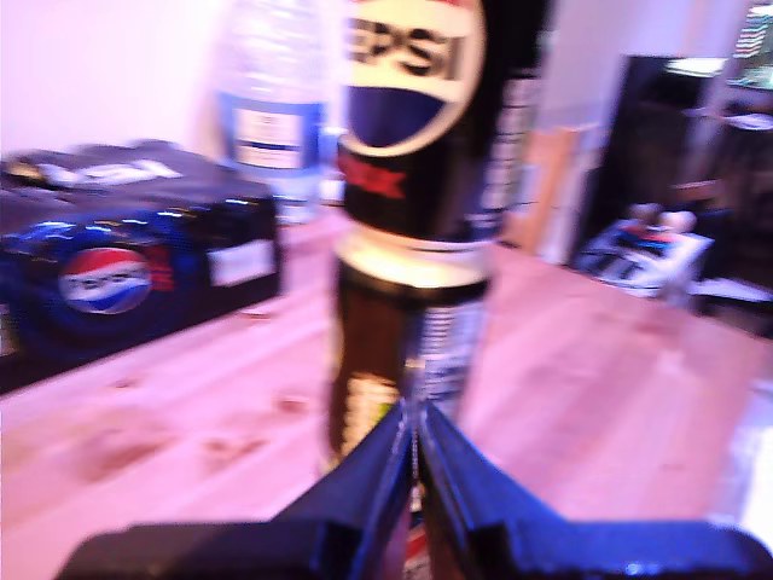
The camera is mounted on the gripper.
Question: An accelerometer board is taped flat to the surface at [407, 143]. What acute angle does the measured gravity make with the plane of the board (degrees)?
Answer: Approx. 1 degree.

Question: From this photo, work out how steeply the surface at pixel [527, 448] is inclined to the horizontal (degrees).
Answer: Approx. 0 degrees.

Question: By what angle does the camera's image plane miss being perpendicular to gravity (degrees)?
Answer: Approx. 63 degrees.

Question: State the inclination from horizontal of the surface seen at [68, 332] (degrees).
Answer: Approx. 87 degrees.

